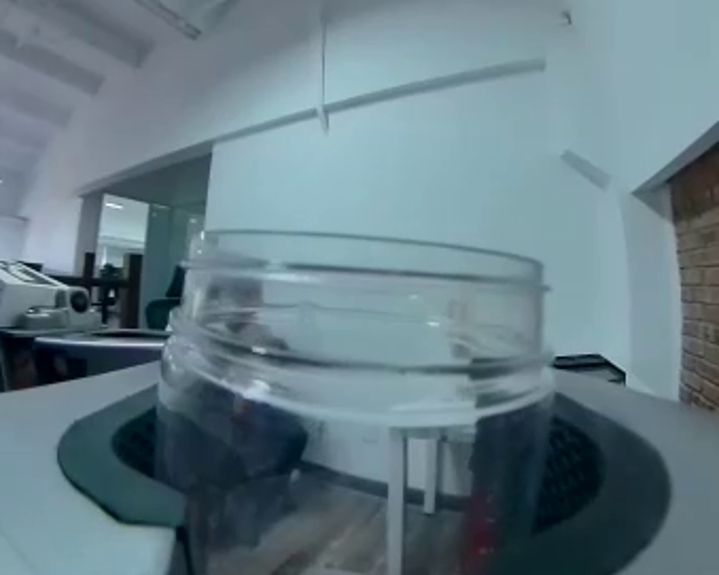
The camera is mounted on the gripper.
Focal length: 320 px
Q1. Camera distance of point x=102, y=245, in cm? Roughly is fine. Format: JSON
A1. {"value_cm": 480}

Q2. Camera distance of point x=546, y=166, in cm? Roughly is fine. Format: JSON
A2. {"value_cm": 124}

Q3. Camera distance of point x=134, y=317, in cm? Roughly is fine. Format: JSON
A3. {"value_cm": 298}

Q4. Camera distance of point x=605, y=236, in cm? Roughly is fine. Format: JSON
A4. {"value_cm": 116}

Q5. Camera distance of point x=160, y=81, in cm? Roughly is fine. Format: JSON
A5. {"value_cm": 260}

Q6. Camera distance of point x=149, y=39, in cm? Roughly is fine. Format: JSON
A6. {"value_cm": 259}

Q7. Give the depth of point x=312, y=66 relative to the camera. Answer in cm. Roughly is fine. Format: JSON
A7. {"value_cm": 170}

